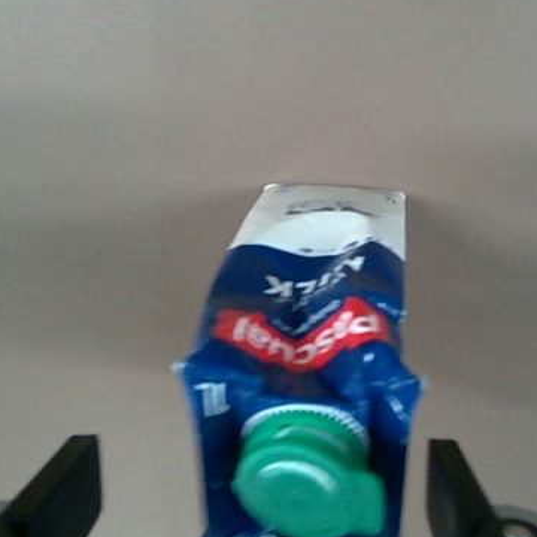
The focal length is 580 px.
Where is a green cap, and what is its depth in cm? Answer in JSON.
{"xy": [306, 482], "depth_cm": 12.6}
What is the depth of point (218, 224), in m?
0.319
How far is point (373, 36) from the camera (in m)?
0.280
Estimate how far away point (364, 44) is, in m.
0.281
